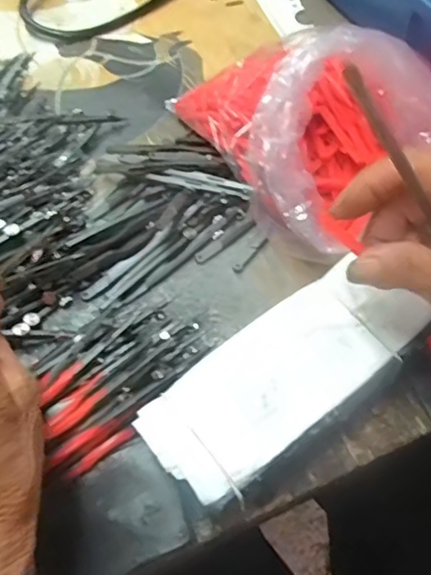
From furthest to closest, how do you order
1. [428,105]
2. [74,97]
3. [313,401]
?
[74,97], [428,105], [313,401]

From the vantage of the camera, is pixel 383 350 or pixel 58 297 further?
pixel 58 297

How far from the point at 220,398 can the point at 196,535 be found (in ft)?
0.233

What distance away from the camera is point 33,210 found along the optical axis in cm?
35.3

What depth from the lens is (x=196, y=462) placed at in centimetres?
27.6

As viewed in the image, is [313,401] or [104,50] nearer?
[313,401]

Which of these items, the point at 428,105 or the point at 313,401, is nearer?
the point at 313,401

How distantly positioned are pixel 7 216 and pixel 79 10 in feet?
0.766

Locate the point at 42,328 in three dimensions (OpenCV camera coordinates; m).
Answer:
(-0.101, 0.024, 0.355)

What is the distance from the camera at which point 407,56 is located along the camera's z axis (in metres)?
0.336

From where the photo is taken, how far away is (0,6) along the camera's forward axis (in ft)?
1.597

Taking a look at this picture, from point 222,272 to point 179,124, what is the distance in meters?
0.124

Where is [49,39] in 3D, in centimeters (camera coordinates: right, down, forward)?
(-13.2, -19.7, 47.0)

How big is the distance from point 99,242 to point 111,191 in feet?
0.169

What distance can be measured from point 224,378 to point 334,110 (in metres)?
0.195

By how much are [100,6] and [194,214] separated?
9.01 inches

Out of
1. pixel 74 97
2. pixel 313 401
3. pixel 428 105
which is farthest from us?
pixel 74 97

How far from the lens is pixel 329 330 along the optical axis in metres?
0.305

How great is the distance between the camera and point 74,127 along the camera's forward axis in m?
0.419

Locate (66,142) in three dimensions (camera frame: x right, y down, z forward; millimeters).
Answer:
(-104, -102, 418)

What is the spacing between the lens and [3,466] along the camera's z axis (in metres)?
0.231

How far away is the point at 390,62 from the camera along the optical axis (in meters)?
0.340

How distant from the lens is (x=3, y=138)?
0.376 m
